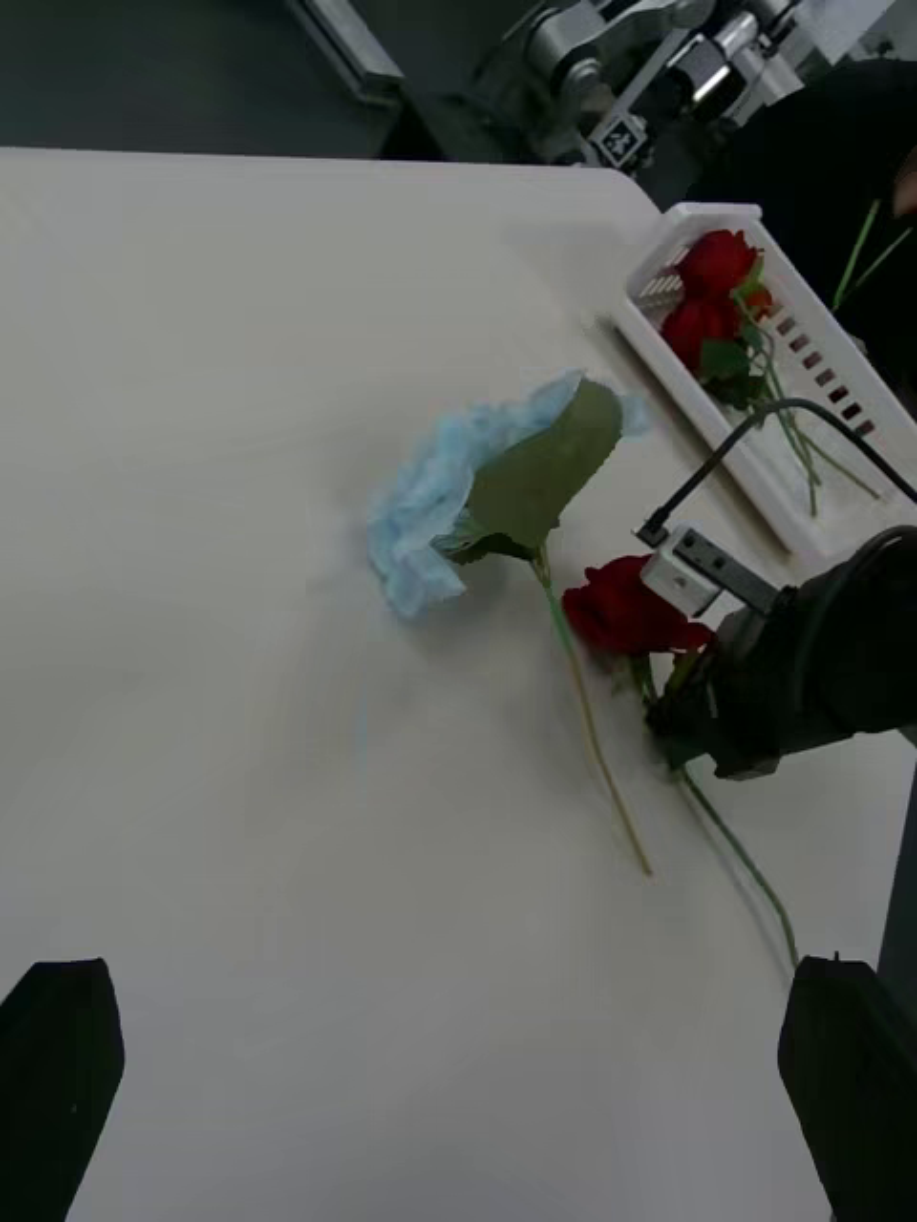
> Report the depth value at the red bloom at <686, 329>.
Around 74.3 centimeters
> Q: distance between the red bloom at <686, 329> and the red flower at <721, 260>?
Around 7.5 centimeters
> Give your best guess for how wide the red flower at <721, 260> is.
Around 7.5 centimeters
> depth of the red flower at <721, 260>
Around 73.8 centimeters
